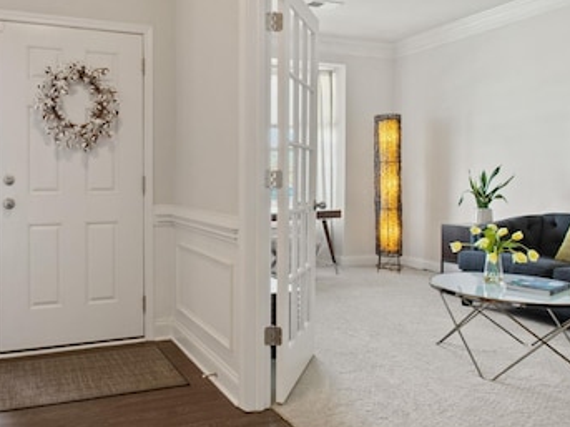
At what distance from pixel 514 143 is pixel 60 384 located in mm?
4933

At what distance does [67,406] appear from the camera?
2.47 meters

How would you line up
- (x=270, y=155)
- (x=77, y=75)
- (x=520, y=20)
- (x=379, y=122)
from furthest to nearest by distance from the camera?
(x=379, y=122), (x=520, y=20), (x=77, y=75), (x=270, y=155)

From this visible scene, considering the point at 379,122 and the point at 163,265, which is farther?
the point at 379,122

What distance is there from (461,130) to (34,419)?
5391 millimetres

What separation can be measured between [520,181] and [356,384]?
357 centimetres

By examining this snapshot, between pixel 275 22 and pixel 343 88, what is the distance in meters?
4.16

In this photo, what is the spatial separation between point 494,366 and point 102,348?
243 cm

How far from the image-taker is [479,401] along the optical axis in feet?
9.29

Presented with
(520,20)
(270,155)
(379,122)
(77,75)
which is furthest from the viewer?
(379,122)

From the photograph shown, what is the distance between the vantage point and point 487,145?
5.95 m

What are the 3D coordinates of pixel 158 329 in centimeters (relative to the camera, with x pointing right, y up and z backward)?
(-90, -81, -354)

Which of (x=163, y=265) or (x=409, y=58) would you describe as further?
(x=409, y=58)

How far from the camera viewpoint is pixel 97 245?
332 centimetres

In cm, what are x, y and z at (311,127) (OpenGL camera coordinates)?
(14, 52, -309)

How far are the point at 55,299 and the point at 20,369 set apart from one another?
49 centimetres

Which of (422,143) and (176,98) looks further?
(422,143)

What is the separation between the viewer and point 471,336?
394cm

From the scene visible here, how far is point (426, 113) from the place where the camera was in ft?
21.8

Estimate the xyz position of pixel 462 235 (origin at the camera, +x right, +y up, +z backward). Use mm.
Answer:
(1791, -207, -5701)

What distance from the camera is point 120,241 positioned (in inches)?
134

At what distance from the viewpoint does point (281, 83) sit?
252cm

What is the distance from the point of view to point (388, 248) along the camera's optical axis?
6657mm
